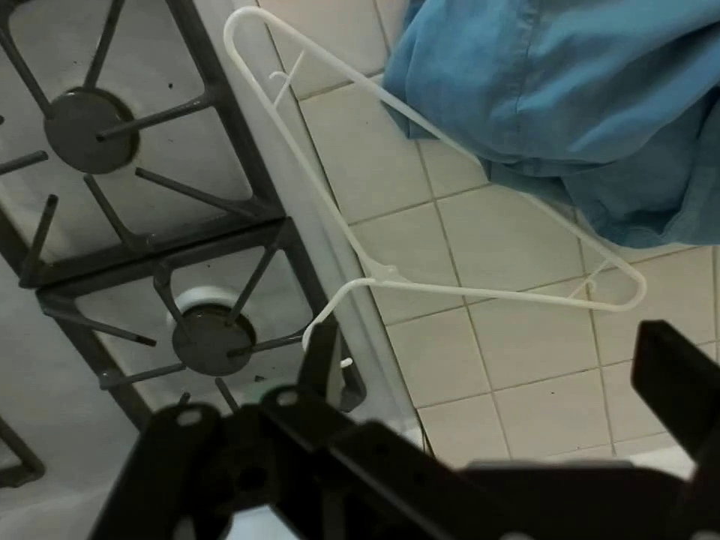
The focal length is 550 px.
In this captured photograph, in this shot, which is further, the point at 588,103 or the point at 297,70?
the point at 297,70

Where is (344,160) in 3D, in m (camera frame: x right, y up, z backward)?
(-0.012, 0.090, -0.450)

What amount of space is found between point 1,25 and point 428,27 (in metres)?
0.308

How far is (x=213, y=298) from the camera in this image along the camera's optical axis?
556mm

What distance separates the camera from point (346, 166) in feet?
1.486

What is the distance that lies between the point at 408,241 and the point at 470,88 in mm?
157

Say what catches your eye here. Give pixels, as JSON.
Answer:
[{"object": "hanger", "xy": [473, 292]}]

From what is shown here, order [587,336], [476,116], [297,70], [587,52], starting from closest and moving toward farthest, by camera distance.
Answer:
[587,52] < [476,116] < [297,70] < [587,336]

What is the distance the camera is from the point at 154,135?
19.09 inches

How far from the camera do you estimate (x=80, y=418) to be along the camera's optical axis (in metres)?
0.628

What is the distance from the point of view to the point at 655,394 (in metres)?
0.145

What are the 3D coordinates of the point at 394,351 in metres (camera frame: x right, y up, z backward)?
(0.035, -0.083, -0.559)

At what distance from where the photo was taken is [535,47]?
1.130 feet

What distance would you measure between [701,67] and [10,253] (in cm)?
56.4

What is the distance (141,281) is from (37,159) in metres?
0.142

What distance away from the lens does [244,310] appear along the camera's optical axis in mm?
563

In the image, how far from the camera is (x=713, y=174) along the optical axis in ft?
1.202

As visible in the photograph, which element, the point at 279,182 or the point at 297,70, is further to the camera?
the point at 279,182
